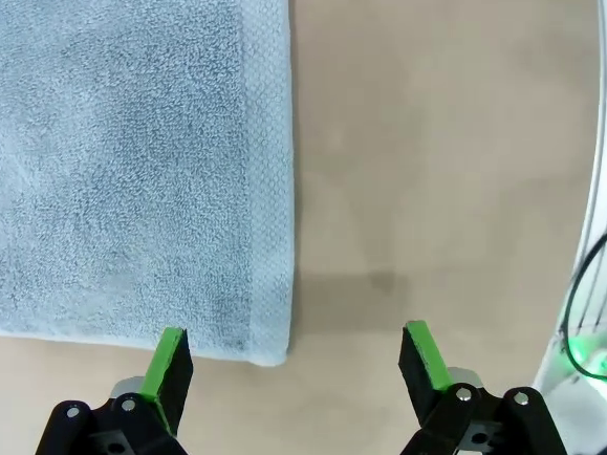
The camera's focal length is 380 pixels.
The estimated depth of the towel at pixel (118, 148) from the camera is 6 inches.
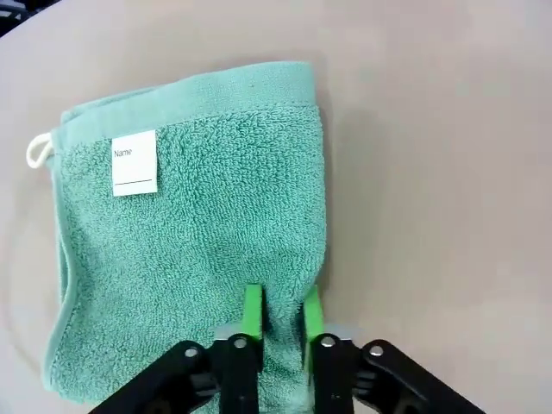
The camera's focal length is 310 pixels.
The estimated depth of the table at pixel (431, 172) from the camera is 5 inches.
